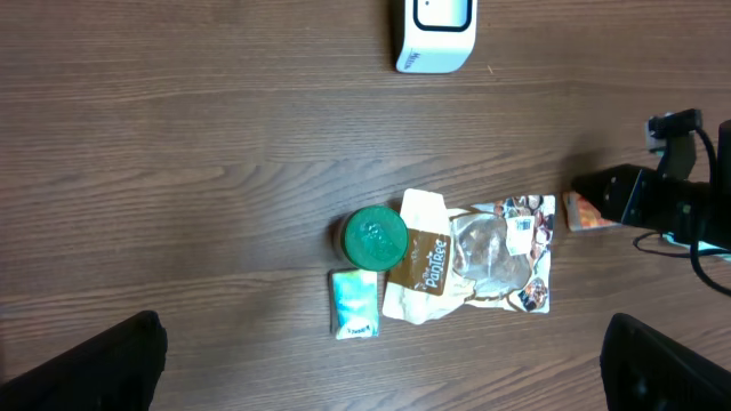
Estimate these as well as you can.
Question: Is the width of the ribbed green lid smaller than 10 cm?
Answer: Yep

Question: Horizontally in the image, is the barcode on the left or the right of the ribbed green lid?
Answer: Right

